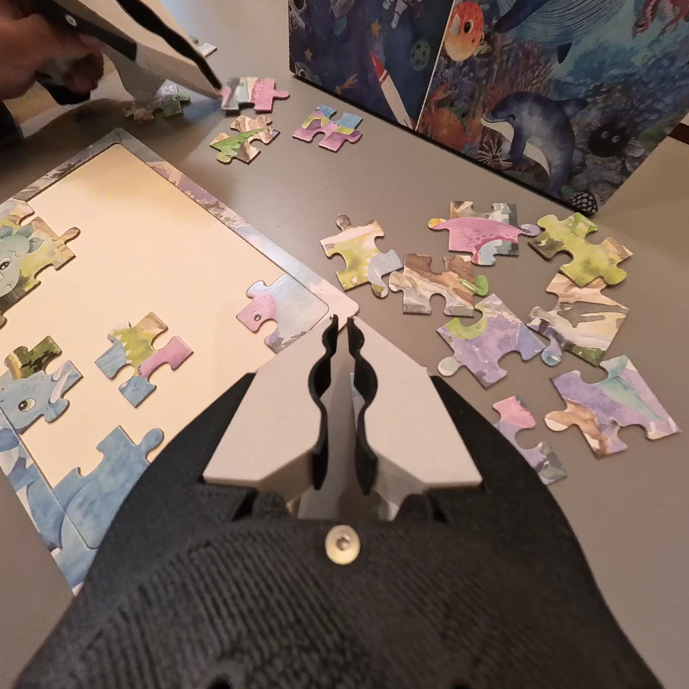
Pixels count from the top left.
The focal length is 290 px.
Operator: What depth does the camera see the point at (627, 286) at?
Robot: Approx. 18.5 centimetres.
Operator: what is distance of the point at (143, 131) to the camera
Robot: Approx. 27.2 centimetres.
Operator: Answer this for the image: the point at (85, 605) closer to the camera than the point at (579, 258)?
Robot: Yes.
Operator: how far away is the point at (587, 345) from the camera in this shot
Robot: Approx. 17.3 centimetres.
